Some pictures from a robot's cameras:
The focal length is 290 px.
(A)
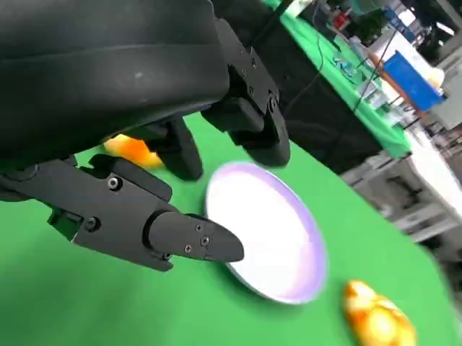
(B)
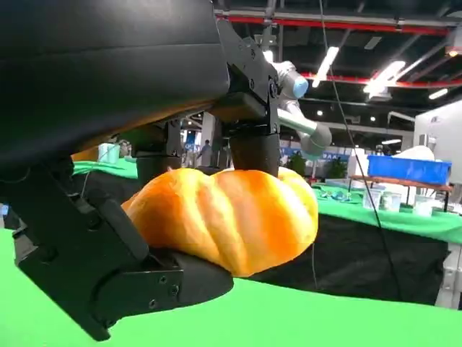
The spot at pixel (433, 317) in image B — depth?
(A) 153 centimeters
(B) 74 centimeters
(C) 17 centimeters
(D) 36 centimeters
D
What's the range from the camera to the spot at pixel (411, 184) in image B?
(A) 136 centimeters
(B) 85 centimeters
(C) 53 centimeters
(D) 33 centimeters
B
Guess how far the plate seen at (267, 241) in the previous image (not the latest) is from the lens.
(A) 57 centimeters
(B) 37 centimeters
B
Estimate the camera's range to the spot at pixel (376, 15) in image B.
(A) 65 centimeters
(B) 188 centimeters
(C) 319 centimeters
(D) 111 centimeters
C
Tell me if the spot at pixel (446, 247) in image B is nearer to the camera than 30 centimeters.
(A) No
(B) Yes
A
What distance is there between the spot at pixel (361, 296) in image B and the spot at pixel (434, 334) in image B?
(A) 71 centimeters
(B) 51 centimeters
B
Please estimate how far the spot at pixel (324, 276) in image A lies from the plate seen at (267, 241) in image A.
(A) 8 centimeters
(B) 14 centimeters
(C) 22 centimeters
A
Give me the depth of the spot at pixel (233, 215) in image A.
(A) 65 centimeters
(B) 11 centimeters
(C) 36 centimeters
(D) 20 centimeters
C
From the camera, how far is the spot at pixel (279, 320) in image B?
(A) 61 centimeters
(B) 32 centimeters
B
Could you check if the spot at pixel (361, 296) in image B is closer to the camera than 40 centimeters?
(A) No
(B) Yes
A
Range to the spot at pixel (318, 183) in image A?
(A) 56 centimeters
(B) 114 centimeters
A
